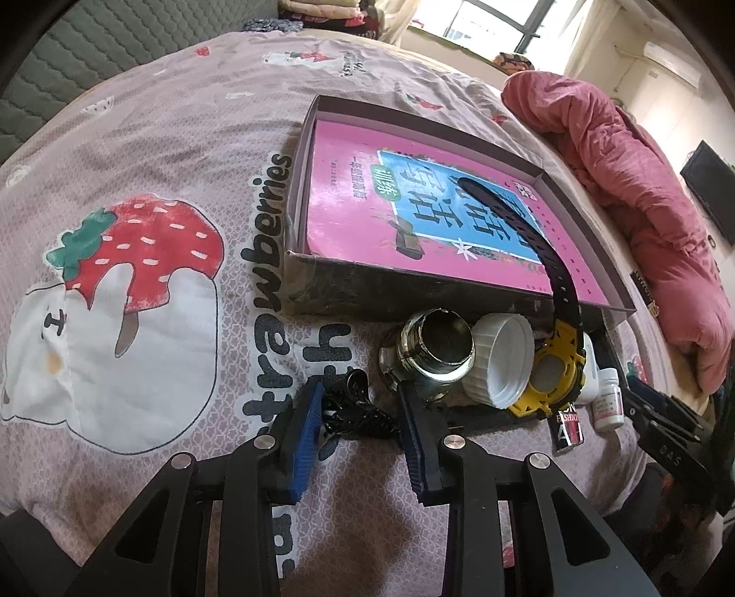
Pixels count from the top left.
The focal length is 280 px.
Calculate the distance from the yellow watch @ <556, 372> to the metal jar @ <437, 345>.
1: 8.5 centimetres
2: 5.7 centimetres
1: 8.5 centimetres
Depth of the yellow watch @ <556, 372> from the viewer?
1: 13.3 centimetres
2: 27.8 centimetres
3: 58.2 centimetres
1: 13.3 centimetres
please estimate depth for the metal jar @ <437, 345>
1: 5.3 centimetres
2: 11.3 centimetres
2: 11.3 centimetres
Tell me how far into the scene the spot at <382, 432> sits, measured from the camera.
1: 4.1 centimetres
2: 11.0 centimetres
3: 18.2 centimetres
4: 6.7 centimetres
2: 11.0 centimetres
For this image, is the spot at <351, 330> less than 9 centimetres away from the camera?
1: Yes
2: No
2: No
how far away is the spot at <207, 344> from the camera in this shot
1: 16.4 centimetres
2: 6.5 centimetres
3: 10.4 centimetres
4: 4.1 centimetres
3: 10.4 centimetres
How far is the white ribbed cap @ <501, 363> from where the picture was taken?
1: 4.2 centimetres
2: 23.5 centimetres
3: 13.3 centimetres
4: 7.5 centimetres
3: 13.3 centimetres
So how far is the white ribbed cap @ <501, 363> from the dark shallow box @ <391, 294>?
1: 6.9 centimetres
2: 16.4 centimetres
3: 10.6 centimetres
1: 6.9 centimetres
